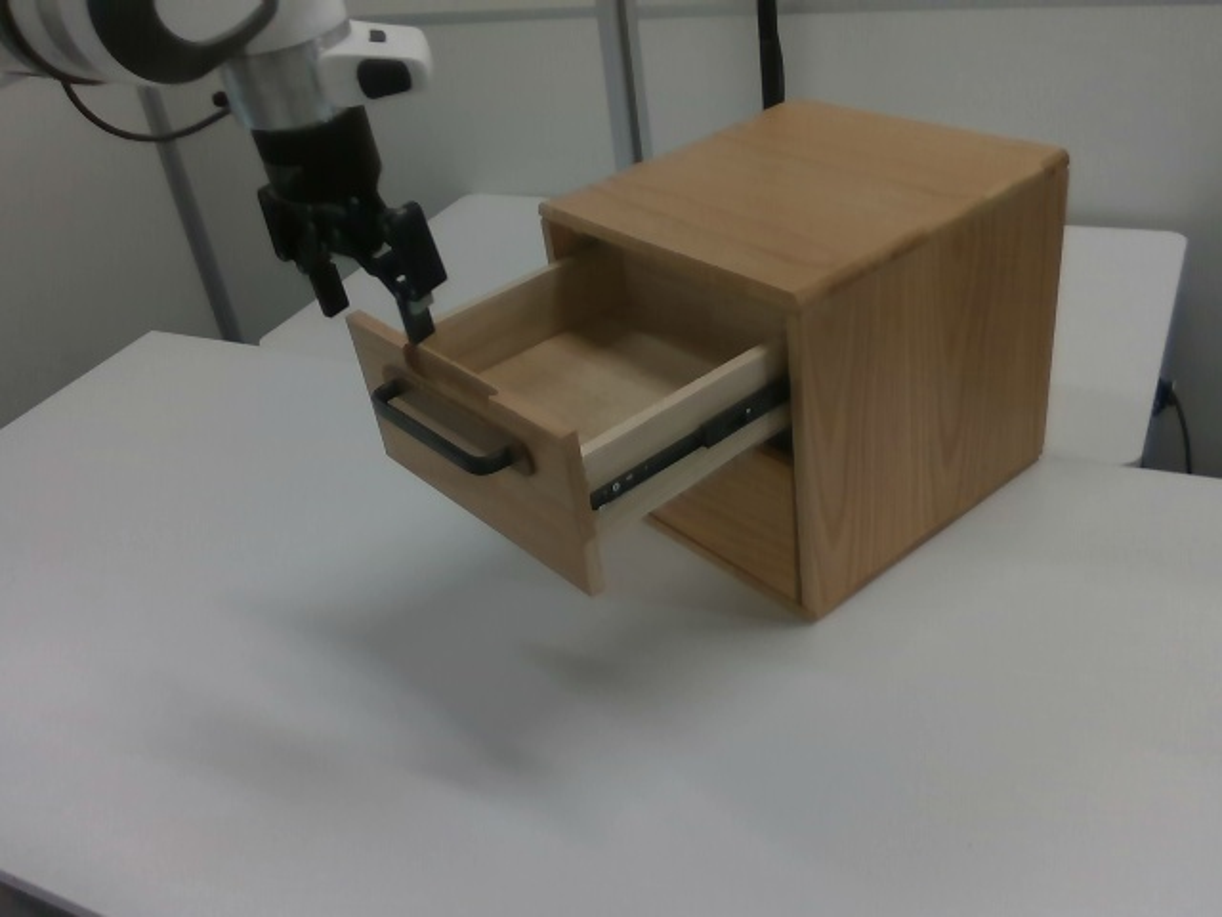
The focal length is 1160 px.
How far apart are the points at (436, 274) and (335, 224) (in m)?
0.075
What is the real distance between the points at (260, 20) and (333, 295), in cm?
25.0
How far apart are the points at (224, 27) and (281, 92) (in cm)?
7.7
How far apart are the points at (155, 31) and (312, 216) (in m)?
0.206
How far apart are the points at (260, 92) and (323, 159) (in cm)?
5.6
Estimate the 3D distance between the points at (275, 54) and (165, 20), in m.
0.094
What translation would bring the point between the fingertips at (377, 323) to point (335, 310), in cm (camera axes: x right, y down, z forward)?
-3.6, -1.2, 2.1
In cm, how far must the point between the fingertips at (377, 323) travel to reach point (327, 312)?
4.4
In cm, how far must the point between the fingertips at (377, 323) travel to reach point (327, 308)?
4.5
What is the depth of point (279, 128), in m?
0.732
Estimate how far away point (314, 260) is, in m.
0.838
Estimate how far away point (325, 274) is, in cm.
86.0
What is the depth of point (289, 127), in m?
0.730
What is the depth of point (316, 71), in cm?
70.3
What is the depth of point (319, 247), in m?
0.833
